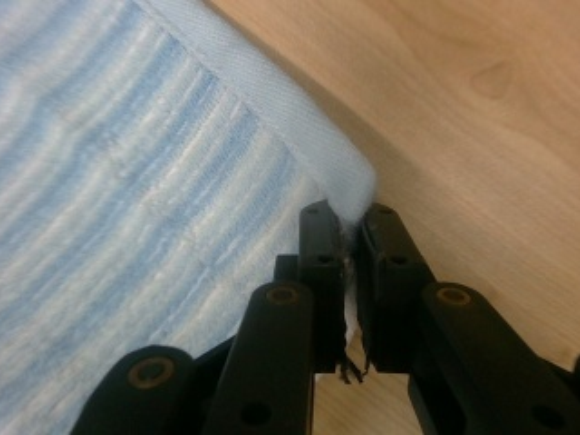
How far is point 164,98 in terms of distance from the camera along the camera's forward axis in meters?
0.12

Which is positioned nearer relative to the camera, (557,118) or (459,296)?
(459,296)

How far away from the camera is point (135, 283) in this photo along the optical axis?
0.403 ft

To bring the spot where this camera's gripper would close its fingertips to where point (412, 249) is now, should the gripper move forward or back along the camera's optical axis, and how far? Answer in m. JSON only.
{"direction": "back", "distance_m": 0.031}

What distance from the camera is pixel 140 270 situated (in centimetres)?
12.3

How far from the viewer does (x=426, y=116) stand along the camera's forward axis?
133mm

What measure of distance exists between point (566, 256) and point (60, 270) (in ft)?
0.57

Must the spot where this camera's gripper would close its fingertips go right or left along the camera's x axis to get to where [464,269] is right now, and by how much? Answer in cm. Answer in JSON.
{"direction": "right", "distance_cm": 4.7}

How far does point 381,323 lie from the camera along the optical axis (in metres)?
0.08

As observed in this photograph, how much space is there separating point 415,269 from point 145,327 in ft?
0.28

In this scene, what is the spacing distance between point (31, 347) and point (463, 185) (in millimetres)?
159

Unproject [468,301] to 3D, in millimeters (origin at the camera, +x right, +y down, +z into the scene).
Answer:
(32, 15, 68)

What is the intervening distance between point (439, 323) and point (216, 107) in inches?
3.55

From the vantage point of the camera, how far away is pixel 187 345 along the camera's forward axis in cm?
11.9

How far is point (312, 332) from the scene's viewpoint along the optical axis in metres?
0.07

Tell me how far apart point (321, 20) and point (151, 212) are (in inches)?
3.34

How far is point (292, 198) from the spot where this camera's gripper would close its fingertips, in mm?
20

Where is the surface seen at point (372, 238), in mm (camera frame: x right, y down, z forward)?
(18, 5, 87)

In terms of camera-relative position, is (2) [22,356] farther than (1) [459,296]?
Yes

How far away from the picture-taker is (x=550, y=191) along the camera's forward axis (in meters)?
0.13

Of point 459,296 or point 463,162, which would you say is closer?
point 459,296

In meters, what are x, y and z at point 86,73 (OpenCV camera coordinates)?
(-0.066, -0.047, 0.130)

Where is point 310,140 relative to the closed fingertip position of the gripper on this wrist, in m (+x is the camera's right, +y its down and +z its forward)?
(-0.007, -0.029, 0.002)

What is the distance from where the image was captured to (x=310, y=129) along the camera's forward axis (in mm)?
113
